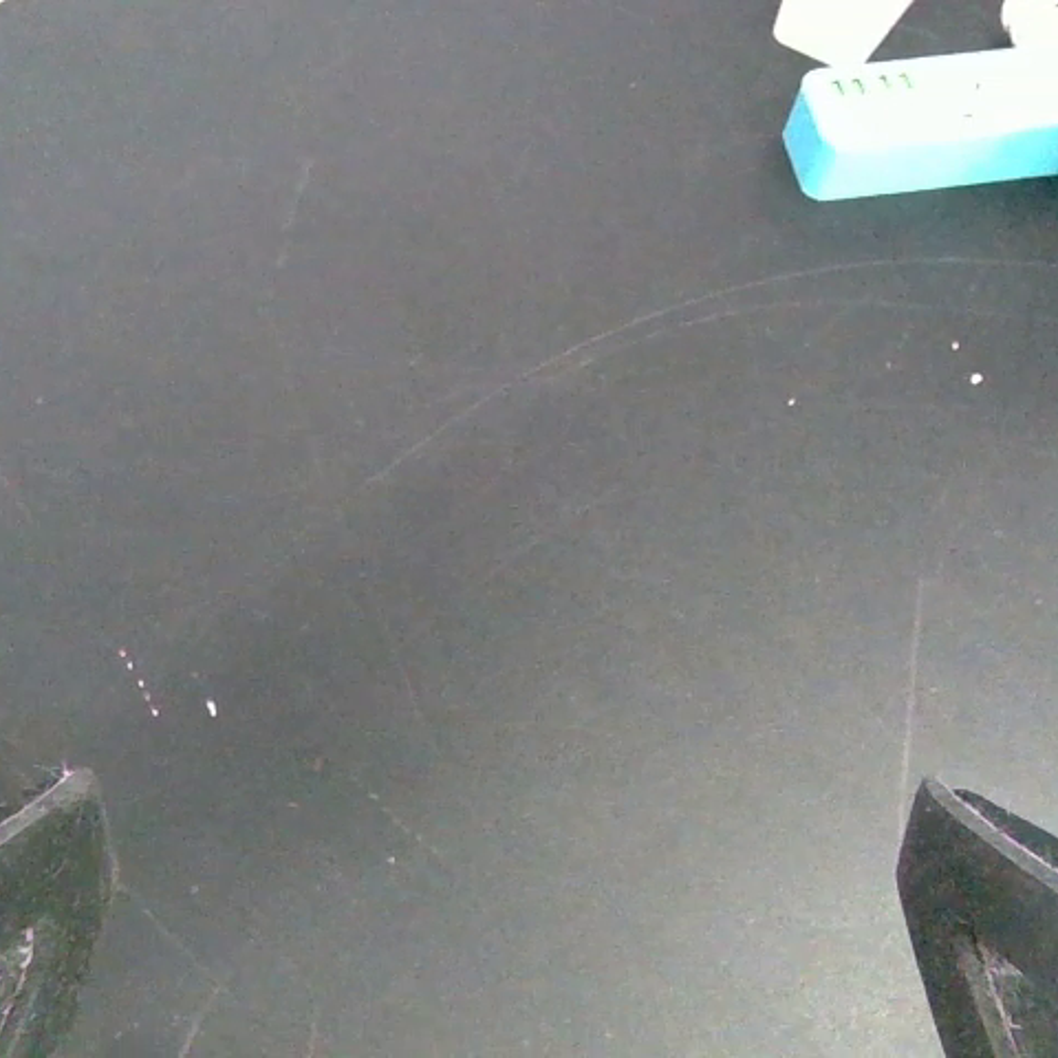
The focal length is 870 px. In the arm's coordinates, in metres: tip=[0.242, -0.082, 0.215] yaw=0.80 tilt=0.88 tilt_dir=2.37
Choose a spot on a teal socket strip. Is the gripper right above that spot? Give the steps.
Teal socket strip: pixel (900, 126)
Where the gripper would land: (515, 897)
Error right in the picture ≈ 0.169 m
Error up in the picture ≈ 0.307 m
Picture right, in the arm's axes = (cos(yaw), sin(yaw)) = (cos(0.80), sin(0.80)) = (0.697, 0.717)
Picture up, in the arm's axes = (-sin(yaw), cos(yaw)) = (-0.717, 0.697)
Move = error right × picture right + error up × picture up = 0.169 × (0.697, 0.717) + 0.307 × (-0.717, 0.697) = (-0.102, 0.335) m
New position = tip + move = (0.242, -0.082) + (-0.102, 0.335) = (0.140, 0.253) m
Distance to move = √((-0.102)² + 0.335²) = 0.350 m
Lined up (within 0.02 m)? 0.350 ≥ 0.02, so no
